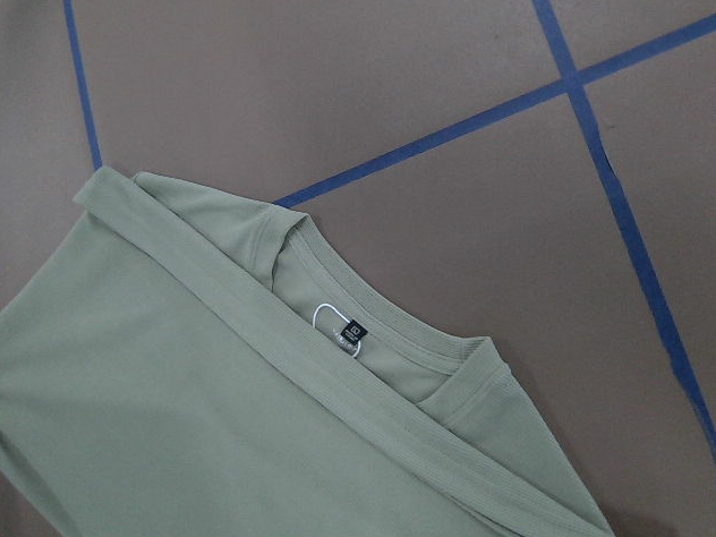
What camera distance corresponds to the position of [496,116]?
1.166 feet

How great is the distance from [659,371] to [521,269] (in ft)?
0.323

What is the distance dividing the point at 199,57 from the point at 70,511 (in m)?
0.408

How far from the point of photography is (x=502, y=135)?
353 mm

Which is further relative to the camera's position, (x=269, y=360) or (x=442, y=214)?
(x=269, y=360)

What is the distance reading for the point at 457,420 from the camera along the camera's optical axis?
0.345 meters

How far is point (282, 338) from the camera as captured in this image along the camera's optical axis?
15.47 inches

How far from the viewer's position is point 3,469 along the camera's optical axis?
485mm

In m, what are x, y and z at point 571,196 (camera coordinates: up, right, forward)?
(0.046, 0.136, 0.334)

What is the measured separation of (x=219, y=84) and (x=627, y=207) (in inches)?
12.93

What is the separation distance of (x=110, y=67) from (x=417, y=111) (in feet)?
1.008

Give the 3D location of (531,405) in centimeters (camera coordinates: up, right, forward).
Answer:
(-8.6, 10.9, 33.0)

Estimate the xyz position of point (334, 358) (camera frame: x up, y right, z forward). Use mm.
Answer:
(-65, -17, 375)

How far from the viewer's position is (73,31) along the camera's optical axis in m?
0.514

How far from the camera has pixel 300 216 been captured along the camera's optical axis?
400 millimetres

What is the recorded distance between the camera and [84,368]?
0.464 m

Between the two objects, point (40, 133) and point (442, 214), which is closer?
point (442, 214)

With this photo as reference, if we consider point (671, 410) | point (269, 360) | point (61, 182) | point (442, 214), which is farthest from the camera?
point (61, 182)

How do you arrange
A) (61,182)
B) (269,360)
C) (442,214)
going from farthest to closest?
(61,182)
(269,360)
(442,214)

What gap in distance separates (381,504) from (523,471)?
9.8 centimetres

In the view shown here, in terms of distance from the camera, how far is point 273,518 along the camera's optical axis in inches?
15.11

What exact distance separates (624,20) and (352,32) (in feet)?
0.619
